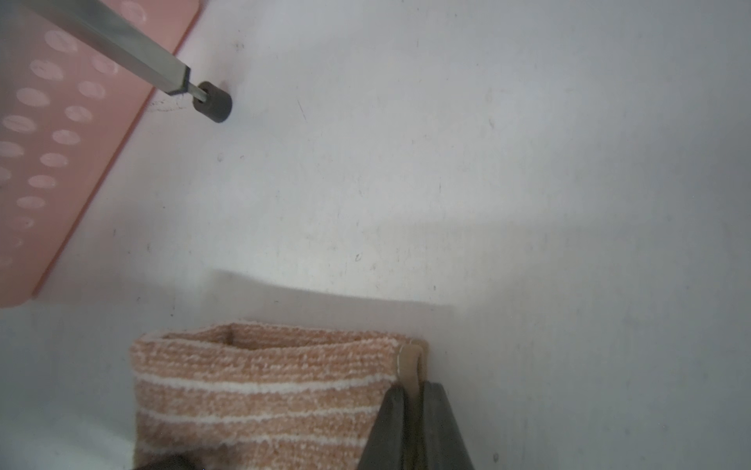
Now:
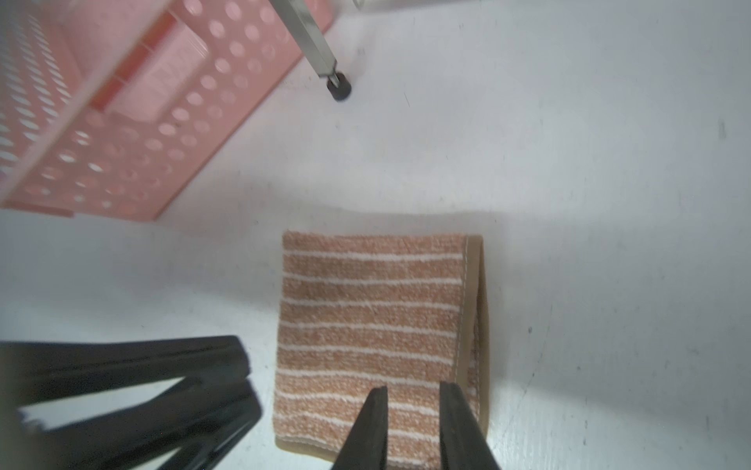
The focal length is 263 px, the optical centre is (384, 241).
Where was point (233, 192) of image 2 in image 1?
[110, 260]
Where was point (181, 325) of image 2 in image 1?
[70, 437]
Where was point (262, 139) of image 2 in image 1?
[135, 184]
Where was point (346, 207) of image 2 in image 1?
[239, 274]
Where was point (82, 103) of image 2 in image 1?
out of view
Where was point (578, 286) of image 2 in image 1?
[565, 388]
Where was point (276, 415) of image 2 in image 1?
out of view
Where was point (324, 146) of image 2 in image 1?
[206, 189]
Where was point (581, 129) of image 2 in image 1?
[554, 130]
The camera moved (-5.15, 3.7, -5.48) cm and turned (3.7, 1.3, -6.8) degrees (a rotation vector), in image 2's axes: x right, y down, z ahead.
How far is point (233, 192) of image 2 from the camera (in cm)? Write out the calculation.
In image 1: (110, 260)
Lens distortion: small
Without the rotation = (110, 260) rotated by (-3.7, -1.3, 6.8) degrees = (95, 244)
Shift in x = 95 - 233 = -138 px
Pixels from centre = 95 - 384 = -289 px
Depth = (focal length * move right - pixels from centre * move ahead) / shift = (263 * (-5.15) - (-289) * (-5.48)) / (-138) = (-1354.45 - 1583.72) / (-138) = -2938.17 / (-138) = 21.3 cm
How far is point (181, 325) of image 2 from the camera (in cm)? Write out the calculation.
In image 1: (70, 437)
Lens distortion: small, but non-square pixels can throw off triangulation
Depth ≈ 20.6 cm
